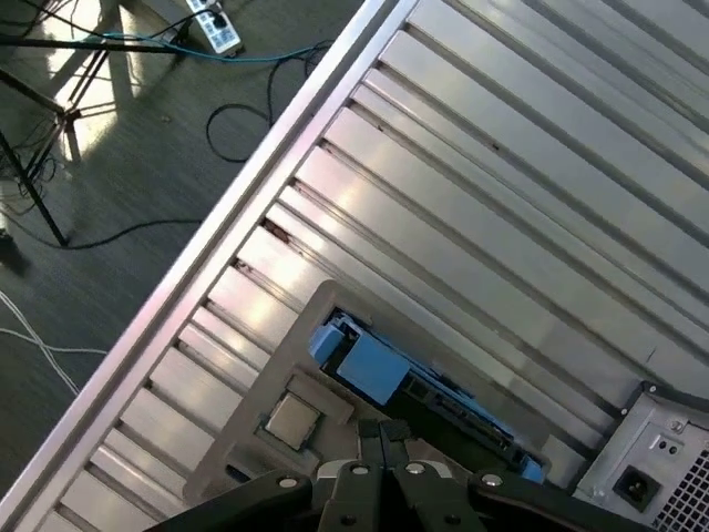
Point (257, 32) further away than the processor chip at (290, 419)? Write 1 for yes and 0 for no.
1
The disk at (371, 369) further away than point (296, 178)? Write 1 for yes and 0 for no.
0
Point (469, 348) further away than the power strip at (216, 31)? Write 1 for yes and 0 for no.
0
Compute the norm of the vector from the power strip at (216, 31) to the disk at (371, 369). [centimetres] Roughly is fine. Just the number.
127
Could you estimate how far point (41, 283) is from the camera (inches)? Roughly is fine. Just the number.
47
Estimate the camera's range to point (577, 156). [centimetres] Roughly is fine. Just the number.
36
